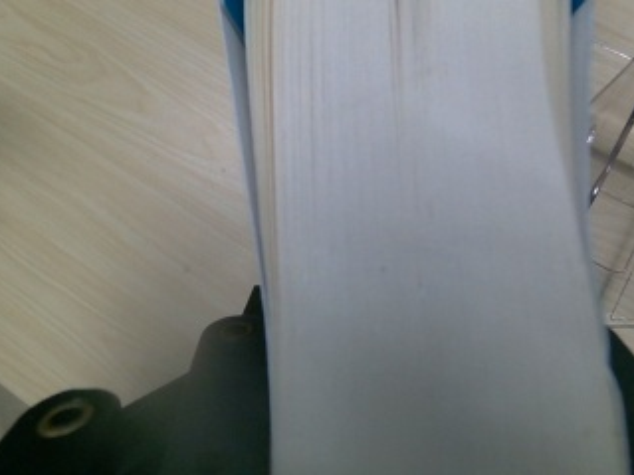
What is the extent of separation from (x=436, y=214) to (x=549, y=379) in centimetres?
3.0

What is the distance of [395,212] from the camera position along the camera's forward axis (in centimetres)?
6.9

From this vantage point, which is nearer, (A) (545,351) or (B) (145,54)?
(A) (545,351)

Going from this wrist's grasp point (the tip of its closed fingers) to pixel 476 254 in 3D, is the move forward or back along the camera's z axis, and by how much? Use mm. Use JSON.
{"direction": "back", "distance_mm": 45}

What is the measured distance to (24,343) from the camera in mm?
355

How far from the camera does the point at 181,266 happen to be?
0.35 metres

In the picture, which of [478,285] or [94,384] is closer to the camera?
[478,285]

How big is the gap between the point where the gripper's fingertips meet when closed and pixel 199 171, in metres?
0.28

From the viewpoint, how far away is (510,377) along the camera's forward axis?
0.06m

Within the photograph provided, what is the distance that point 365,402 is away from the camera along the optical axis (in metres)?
0.06

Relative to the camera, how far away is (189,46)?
390mm

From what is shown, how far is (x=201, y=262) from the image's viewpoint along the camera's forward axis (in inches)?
13.76

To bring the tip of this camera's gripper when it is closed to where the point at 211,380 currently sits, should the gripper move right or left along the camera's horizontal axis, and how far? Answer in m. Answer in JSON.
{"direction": "left", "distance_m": 0.033}

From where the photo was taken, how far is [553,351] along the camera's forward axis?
6.2cm

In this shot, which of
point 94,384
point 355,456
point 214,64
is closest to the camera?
point 355,456

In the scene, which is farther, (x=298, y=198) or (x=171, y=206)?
(x=171, y=206)

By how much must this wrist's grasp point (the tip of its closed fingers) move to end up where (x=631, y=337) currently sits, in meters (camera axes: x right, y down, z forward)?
(0.214, 0.067, 0.188)

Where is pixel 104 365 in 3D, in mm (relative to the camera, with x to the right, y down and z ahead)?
(-164, 99, 343)

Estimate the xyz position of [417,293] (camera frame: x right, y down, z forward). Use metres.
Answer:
(0.016, 0.009, 0.066)

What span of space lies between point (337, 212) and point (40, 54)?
45.6cm

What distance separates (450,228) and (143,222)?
1.106 ft

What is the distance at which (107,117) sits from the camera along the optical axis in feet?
1.27

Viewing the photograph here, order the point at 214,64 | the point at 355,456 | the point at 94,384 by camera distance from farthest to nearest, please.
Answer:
the point at 214,64
the point at 94,384
the point at 355,456

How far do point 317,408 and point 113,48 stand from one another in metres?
0.43

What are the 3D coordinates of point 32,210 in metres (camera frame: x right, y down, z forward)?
(-0.240, -0.023, 0.378)

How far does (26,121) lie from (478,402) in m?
0.46

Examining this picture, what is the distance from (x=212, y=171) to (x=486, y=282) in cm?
32.4
